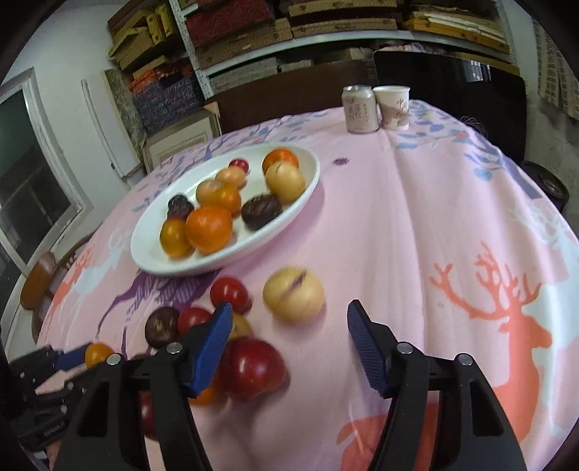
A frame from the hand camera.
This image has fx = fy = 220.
- depth reading for the spot at (244, 374): 96mm
- the spot at (430, 151) distance from lens: 253mm
- camera depth of the spot at (375, 116): 340mm
- the spot at (286, 351) depth (from camera): 136mm
- range the spot at (430, 151) to the spot at (263, 112): 1018mm
- the spot at (365, 290)-the spot at (202, 371) closer to camera: the spot at (202, 371)
